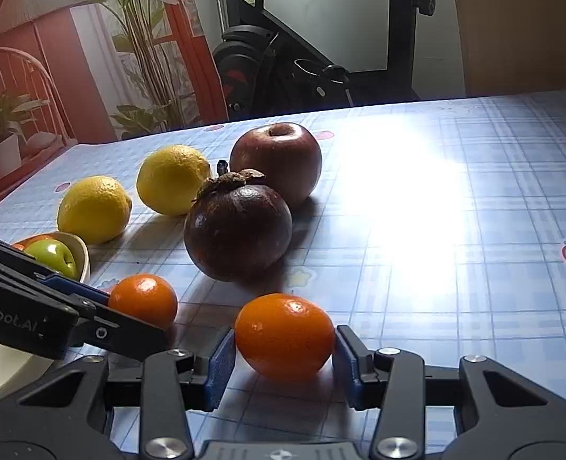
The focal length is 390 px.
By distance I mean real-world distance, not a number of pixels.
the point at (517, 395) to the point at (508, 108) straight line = 386 mm.
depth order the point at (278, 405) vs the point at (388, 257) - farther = The point at (388, 257).
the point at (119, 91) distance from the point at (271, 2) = 736 mm.
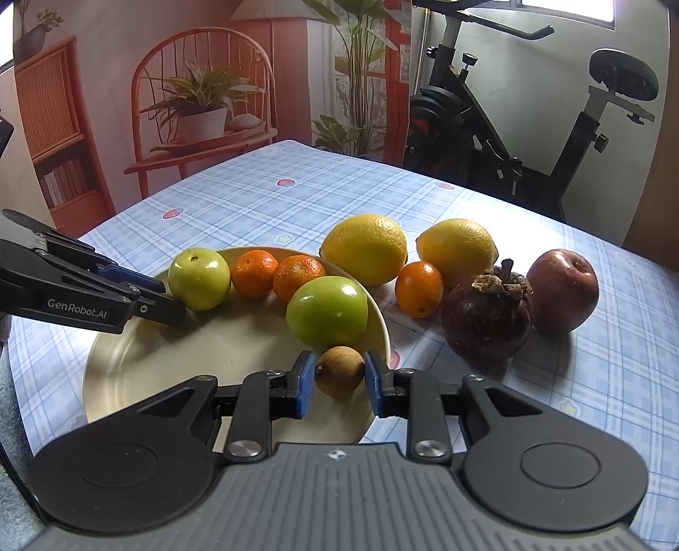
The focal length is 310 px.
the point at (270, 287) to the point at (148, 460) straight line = 177 mm.
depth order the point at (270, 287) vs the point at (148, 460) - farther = The point at (270, 287).
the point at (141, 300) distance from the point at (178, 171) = 799 mm.
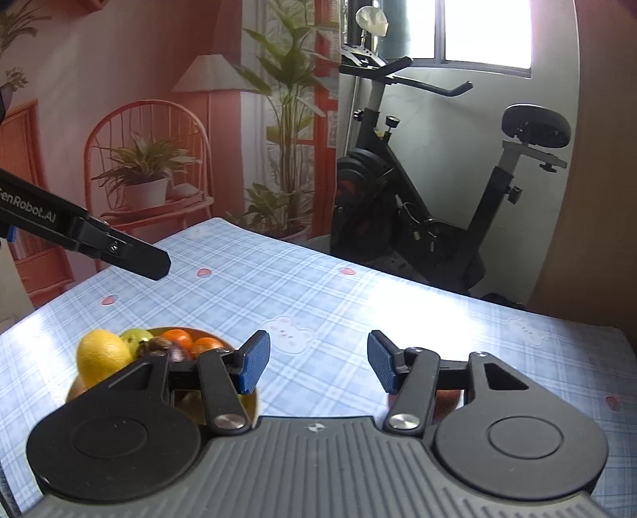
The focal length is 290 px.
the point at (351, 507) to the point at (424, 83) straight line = 1342 mm.
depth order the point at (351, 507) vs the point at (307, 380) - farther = The point at (307, 380).
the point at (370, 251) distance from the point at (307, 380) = 1031 mm.
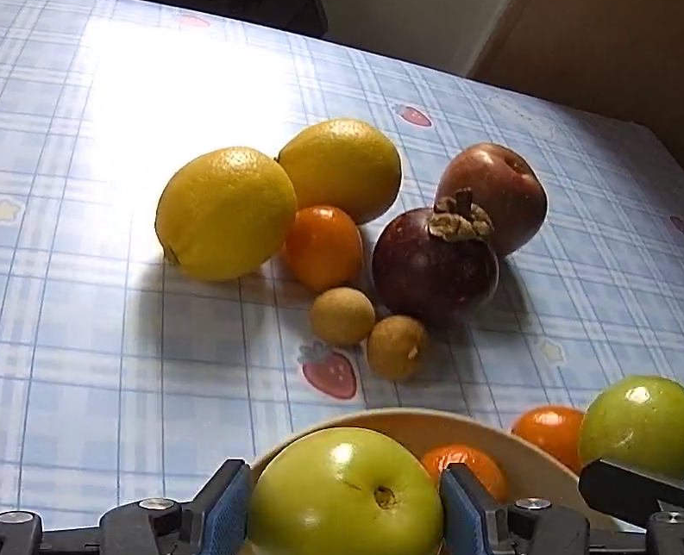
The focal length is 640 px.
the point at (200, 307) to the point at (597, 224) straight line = 314 mm.
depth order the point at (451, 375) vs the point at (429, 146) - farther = The point at (429, 146).
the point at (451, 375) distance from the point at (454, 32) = 1160 mm.
